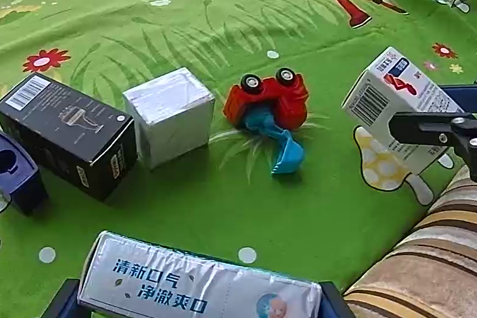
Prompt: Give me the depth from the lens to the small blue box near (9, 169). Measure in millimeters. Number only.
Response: 201

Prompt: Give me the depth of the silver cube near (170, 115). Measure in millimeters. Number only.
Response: 201

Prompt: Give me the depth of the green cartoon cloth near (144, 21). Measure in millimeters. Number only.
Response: 314

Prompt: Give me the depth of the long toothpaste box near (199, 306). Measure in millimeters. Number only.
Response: 101

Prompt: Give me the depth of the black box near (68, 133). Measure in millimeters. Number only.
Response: 193

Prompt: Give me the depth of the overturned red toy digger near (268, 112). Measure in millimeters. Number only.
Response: 230

